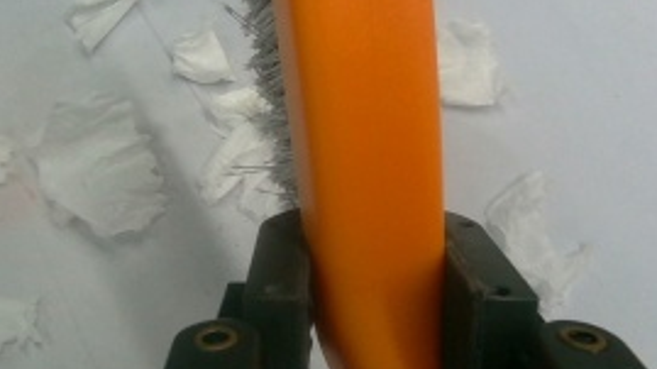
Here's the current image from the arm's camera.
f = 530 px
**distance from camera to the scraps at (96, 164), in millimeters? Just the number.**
230

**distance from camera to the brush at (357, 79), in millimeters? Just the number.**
79

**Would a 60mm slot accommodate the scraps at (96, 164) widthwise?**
yep

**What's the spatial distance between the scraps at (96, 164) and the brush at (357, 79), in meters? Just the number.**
0.182

